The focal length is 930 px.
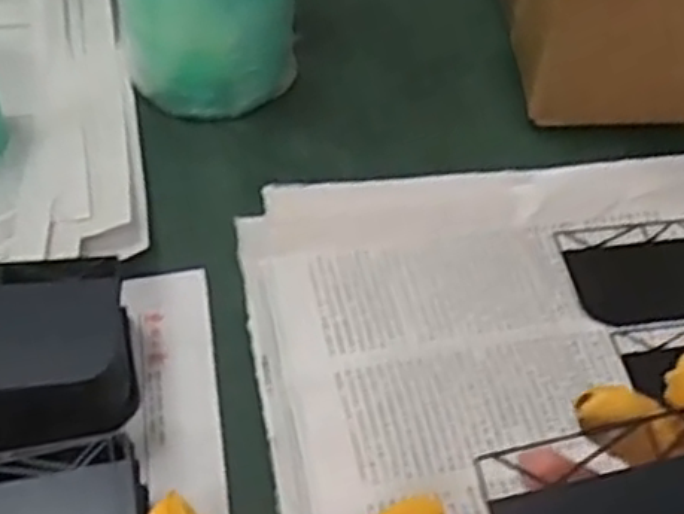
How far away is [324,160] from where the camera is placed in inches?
18.03

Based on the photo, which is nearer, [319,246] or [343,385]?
[343,385]

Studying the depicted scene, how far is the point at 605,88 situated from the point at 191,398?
239mm

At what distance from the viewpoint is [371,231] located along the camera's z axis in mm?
417

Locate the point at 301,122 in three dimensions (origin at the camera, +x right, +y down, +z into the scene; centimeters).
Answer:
(-2.1, -6.8, 47.7)

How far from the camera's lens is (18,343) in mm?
321

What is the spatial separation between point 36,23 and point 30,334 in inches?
8.14

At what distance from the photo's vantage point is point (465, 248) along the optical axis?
1.359ft

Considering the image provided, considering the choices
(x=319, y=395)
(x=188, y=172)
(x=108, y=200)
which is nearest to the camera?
(x=319, y=395)

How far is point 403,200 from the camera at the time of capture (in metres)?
0.427

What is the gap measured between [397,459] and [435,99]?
0.216 meters

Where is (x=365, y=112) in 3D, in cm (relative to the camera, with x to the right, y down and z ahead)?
(1.2, -7.5, 48.7)

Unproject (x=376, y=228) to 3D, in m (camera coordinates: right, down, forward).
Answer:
(0.015, -0.013, 0.418)

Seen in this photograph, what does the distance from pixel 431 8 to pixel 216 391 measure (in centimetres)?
27.9

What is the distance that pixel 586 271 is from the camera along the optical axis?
0.413 metres

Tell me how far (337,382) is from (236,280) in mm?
68

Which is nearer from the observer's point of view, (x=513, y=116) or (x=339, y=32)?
(x=513, y=116)

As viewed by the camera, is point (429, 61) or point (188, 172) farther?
point (429, 61)

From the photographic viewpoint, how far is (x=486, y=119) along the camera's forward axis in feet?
1.571

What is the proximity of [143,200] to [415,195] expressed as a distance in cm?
12.2

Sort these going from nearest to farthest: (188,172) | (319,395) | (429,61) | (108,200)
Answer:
(319,395) → (108,200) → (188,172) → (429,61)

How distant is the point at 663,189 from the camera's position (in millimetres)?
435

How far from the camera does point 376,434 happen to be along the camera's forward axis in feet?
1.161
